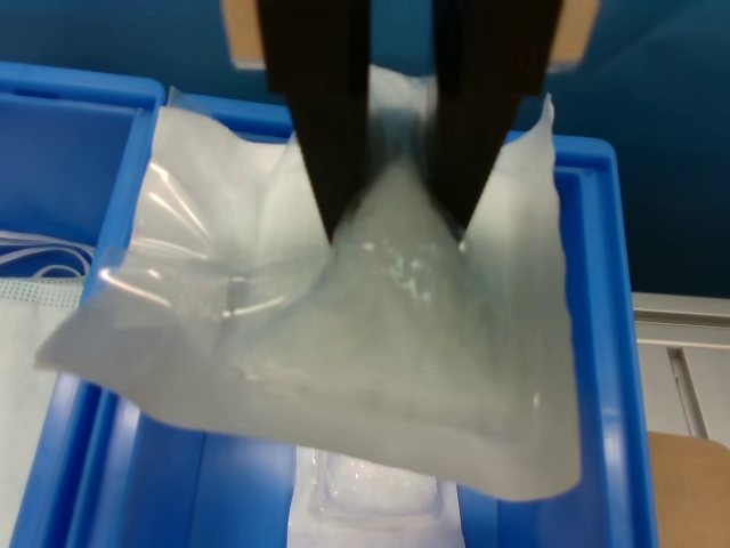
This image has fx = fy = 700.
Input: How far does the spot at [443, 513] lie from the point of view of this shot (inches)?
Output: 11.5 inches
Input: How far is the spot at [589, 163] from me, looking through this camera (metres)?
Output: 0.242 metres
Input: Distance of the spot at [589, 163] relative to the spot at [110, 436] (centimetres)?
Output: 17.3 centimetres
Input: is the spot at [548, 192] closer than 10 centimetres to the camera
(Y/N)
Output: N
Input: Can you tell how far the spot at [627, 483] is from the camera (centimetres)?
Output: 19.6 centimetres
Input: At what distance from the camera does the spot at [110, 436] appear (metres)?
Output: 0.188 metres
